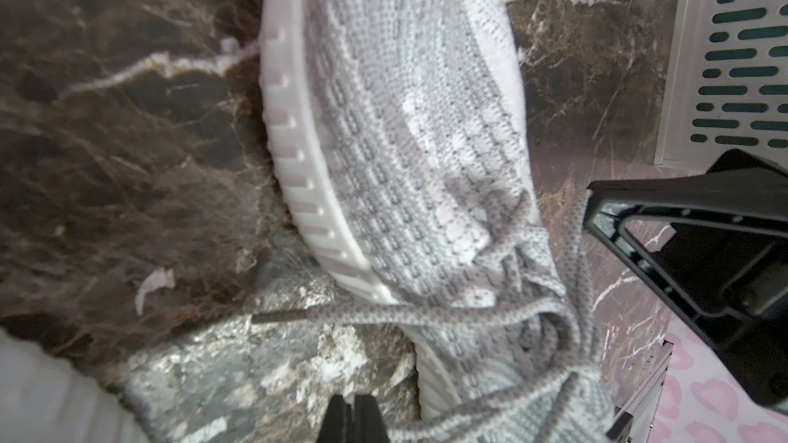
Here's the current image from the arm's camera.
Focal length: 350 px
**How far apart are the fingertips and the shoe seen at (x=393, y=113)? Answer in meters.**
Around 0.075 m.

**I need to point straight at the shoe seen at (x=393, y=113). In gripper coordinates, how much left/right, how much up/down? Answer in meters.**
0.010 m to the right and 0.068 m up.

